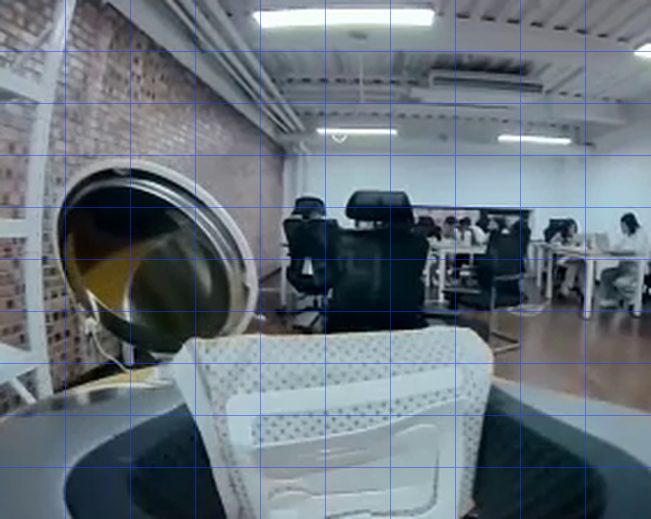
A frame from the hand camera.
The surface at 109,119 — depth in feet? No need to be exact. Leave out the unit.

6

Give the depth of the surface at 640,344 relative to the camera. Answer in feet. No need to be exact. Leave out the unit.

7

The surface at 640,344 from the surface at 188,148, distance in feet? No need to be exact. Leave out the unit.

14

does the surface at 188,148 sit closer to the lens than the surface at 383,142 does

yes

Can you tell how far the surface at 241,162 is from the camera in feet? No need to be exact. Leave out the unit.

13

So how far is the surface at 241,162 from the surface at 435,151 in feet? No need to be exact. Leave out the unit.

8

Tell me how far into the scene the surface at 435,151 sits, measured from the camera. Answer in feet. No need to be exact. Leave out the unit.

14

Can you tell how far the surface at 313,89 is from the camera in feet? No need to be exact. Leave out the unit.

13

